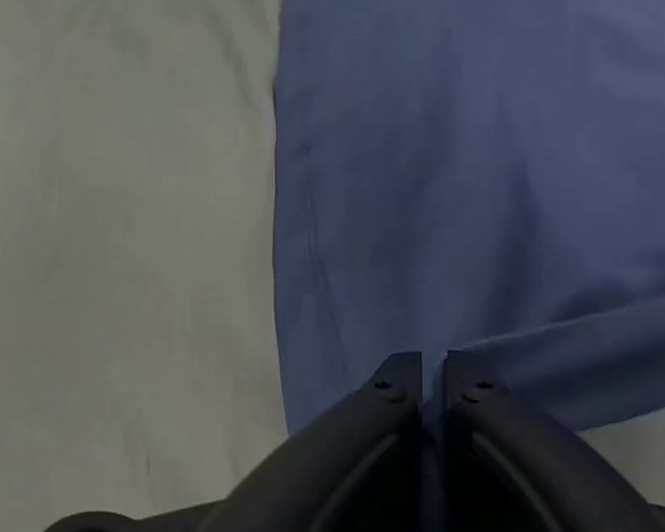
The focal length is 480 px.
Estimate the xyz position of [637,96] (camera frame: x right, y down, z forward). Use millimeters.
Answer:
(185, -98, 240)

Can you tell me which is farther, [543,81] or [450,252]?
[543,81]

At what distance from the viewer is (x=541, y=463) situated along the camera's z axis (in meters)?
0.07

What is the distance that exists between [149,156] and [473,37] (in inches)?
8.64

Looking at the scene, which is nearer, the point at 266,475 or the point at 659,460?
the point at 266,475

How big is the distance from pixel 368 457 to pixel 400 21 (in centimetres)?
29.9

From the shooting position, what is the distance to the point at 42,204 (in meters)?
0.26

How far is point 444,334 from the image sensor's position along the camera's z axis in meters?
0.19

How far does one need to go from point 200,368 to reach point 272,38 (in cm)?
22.8

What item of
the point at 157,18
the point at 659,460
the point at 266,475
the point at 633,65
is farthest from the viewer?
the point at 157,18

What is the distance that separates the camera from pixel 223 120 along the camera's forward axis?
271mm

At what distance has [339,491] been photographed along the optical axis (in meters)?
0.07

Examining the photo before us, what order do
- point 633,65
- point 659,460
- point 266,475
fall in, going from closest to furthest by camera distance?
1. point 266,475
2. point 659,460
3. point 633,65

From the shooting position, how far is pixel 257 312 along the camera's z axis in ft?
0.68

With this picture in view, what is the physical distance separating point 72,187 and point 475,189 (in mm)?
224

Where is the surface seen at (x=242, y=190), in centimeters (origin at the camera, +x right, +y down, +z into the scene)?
(-4.6, -3.7, 24.3)

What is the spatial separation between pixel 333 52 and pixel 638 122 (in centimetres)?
19.7

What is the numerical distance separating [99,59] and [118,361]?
24.5 centimetres

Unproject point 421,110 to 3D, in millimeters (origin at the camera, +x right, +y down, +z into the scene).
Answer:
(48, -85, 253)

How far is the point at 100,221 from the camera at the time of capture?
0.801 ft

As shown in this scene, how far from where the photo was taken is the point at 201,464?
178 millimetres

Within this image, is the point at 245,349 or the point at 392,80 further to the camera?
the point at 392,80

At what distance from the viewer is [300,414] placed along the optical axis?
0.596 ft
